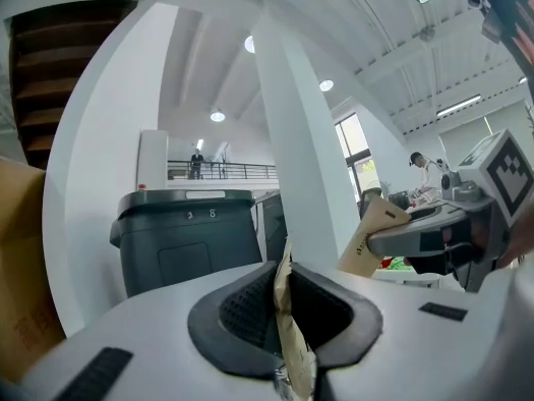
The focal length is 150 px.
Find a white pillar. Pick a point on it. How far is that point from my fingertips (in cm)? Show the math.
Where the fingertips would meet: at (289, 256), depth ≈ 11.0 cm
White pillar: at (300, 171), depth ≈ 58.2 cm
Forward = object depth - fingertip depth = 58.2 - 11.0 = 47.2 cm
Right of the fingertips ≈ 7.5 cm
Down from the fingertips ≈ -10.8 cm
Distance = √(forward² + right² + down²) = √(47.2² + 7.5² + (-10.8)²) = 49.0 cm
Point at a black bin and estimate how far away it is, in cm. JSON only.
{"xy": [182, 241], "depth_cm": 42.7}
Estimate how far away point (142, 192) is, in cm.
35.8
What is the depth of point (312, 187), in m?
0.538
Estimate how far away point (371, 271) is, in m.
0.144
